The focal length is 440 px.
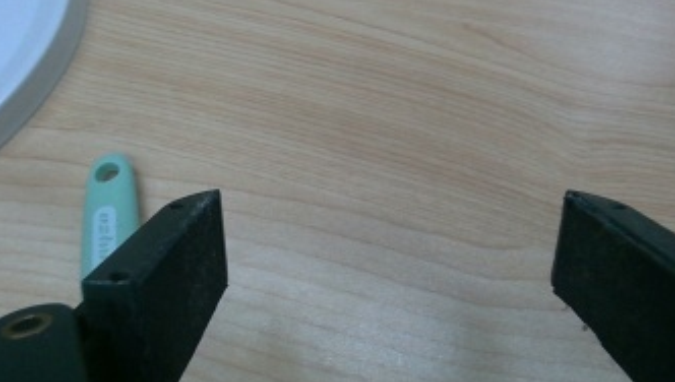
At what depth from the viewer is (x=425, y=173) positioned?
152 millimetres

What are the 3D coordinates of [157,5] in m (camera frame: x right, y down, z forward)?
(-0.080, -0.083, 0.198)

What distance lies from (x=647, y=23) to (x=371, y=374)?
7.35 inches

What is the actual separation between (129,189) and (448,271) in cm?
10.6

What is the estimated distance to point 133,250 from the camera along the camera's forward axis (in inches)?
2.81

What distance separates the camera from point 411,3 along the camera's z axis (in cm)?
19.4

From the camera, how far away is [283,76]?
17.5 cm

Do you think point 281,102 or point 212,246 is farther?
point 281,102

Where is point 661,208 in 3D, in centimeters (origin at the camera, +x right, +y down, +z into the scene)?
(10.8, 0.6, 14.3)

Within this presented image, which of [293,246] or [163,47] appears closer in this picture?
[293,246]

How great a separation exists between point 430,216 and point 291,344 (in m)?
0.059

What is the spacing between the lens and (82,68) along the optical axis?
18.1 cm

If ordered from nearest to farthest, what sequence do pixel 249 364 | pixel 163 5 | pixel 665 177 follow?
pixel 249 364, pixel 665 177, pixel 163 5

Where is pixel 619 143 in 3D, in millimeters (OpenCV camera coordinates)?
(102, -17, 155)

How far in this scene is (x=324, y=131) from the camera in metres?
0.162

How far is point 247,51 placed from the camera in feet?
0.599

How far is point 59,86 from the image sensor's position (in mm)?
177

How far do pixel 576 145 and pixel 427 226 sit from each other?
6.4 centimetres

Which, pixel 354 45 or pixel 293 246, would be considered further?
pixel 354 45

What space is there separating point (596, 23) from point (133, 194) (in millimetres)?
197

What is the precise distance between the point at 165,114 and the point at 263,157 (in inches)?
1.70

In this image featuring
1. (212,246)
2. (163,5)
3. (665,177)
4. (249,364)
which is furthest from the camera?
(163,5)

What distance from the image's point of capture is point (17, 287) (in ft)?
0.453
